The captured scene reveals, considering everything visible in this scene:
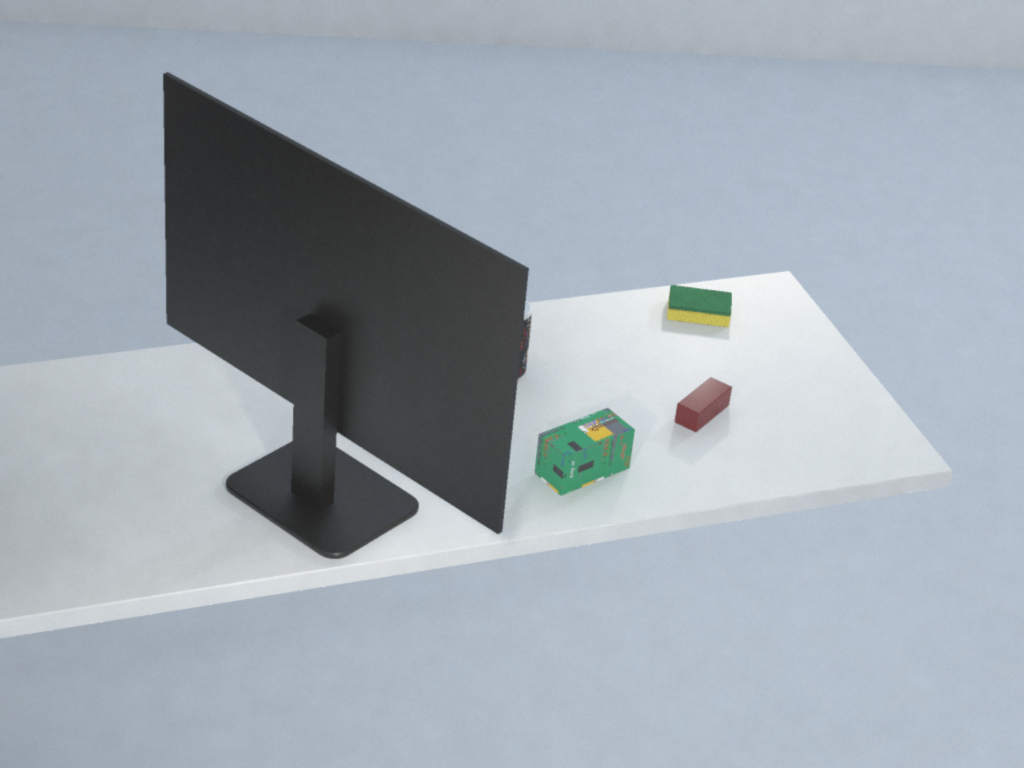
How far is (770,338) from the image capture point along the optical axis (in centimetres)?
322.2

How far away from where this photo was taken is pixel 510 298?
2405 millimetres

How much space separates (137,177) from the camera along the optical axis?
16.083 feet

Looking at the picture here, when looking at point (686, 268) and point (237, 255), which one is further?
point (686, 268)

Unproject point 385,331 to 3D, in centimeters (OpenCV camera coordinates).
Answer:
(-15.3, -6.3, 258.2)

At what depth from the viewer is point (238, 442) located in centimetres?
290.2

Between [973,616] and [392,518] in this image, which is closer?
[392,518]

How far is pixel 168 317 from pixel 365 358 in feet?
1.28

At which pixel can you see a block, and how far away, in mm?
(703, 404), 3005 mm

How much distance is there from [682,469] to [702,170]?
231.4cm

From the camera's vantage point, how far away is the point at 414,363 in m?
2.57

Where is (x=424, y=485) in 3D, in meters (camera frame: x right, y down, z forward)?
(-0.108, 0.126, 2.648)

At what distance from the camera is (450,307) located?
2482 millimetres

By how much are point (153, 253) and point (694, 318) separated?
1.77m

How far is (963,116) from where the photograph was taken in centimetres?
549.7

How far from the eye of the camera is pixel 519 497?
2852 mm

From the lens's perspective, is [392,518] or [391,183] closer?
[392,518]

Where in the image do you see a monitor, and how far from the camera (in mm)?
[340, 325], 2639 mm

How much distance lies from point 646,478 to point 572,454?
13.5cm
